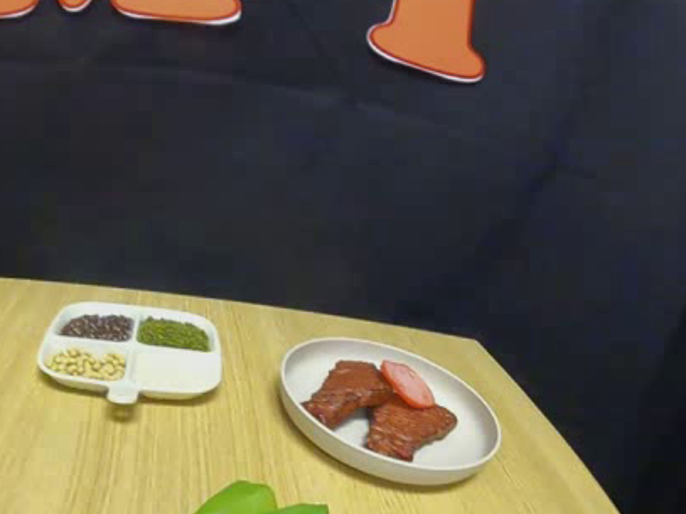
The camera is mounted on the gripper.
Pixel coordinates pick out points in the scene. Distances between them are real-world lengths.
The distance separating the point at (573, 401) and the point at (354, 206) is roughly 53.8 cm.
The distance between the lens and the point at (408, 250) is 78.0 cm.
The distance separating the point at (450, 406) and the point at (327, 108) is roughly 42.6 cm.
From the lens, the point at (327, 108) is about 69.0 cm away.
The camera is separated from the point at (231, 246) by 71.6 cm.
